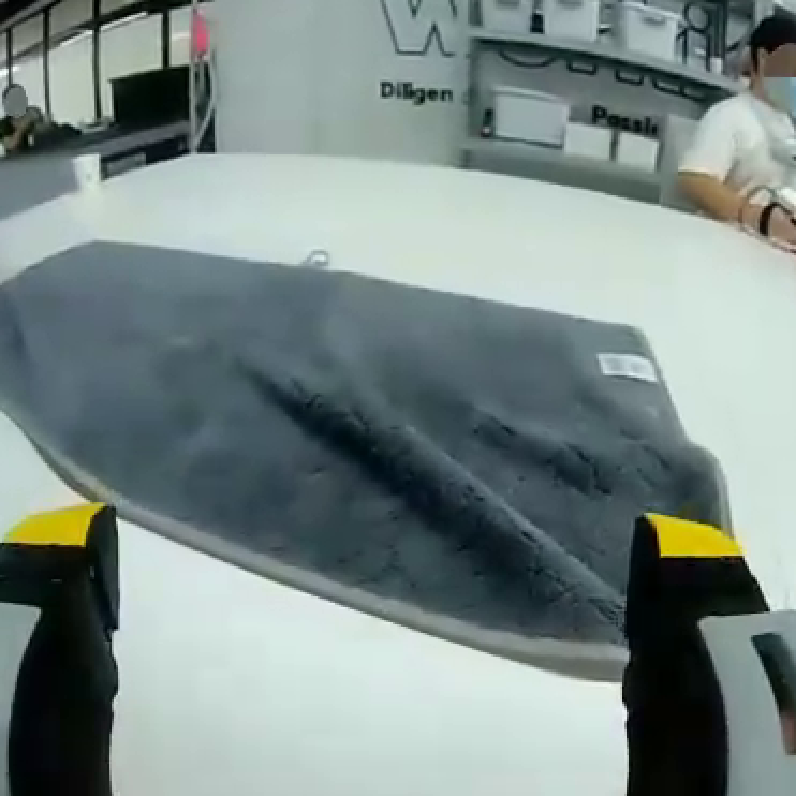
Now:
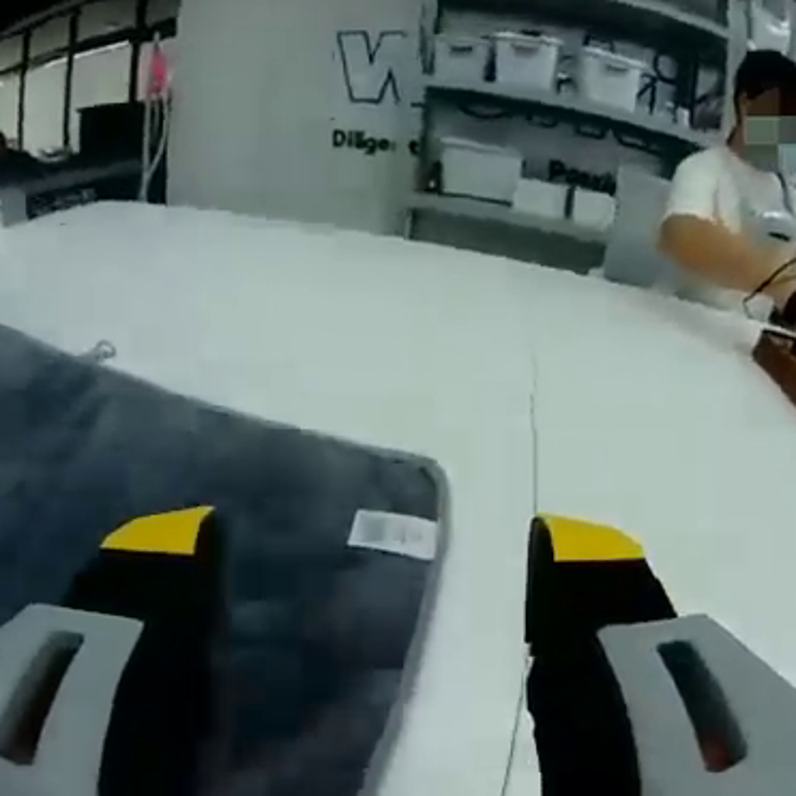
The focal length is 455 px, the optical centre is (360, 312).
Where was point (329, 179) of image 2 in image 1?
[381, 128]
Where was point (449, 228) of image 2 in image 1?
[502, 172]
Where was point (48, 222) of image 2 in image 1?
[143, 174]
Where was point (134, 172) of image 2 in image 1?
[182, 134]
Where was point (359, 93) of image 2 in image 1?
[404, 46]
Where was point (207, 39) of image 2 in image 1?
[247, 0]
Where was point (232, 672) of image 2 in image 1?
[594, 452]
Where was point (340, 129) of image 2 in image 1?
[387, 81]
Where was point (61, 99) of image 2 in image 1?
[90, 72]
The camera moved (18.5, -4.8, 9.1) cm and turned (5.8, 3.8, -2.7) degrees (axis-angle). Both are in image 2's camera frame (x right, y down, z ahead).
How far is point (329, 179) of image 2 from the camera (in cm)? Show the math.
Same point in image 1: (381, 128)
Lens distortion: too large to triangulate
Depth by eye ≈ 272.9 cm
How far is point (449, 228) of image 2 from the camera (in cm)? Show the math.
Same point in image 1: (502, 172)
Lens distortion: too large to triangulate
Depth by eye ≈ 248.1 cm
